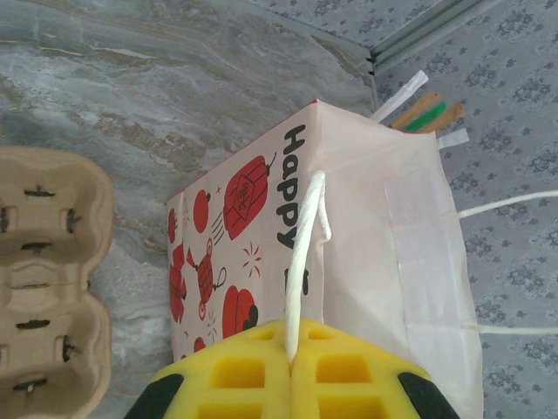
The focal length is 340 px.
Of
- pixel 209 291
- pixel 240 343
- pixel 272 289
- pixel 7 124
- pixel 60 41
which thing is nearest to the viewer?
pixel 240 343

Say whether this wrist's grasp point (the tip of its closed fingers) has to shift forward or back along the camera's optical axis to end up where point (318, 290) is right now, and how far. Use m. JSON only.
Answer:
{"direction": "forward", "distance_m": 0.055}

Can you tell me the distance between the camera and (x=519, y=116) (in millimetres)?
542

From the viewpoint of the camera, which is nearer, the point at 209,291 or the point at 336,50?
the point at 209,291

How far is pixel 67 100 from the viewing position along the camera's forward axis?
0.34 m

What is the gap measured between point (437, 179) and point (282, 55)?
386 mm

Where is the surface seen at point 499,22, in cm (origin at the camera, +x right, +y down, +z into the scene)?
(35.7, -31.0, 56.0)

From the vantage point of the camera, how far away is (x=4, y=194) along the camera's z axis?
281mm

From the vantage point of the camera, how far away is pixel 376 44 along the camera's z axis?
0.70 meters

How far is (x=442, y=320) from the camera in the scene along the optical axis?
22.5 cm

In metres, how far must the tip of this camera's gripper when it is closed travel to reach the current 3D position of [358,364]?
0.03

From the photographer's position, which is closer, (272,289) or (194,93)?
(272,289)

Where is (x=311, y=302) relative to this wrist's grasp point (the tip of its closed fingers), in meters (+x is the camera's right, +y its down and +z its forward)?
(0.011, 0.005, 0.055)

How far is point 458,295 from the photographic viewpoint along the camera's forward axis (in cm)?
23.1

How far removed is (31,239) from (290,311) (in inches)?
11.93

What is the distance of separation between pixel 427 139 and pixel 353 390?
8.27 inches

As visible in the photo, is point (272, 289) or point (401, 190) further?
point (401, 190)

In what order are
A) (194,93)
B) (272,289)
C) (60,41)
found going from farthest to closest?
1. (194,93)
2. (60,41)
3. (272,289)

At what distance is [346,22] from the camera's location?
0.62 meters

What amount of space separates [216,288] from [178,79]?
0.29 metres

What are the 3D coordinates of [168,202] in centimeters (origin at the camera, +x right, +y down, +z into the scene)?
(-12.6, -0.8, 37.7)

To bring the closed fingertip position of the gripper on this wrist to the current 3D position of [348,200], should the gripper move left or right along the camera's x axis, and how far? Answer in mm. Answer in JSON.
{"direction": "right", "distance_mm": 36}

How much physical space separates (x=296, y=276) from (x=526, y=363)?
2.142 feet

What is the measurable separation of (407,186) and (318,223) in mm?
104

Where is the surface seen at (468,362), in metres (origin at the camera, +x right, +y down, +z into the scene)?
(0.121, 0.099, 0.221)

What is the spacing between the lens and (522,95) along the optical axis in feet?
1.76

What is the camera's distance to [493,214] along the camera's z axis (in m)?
0.58
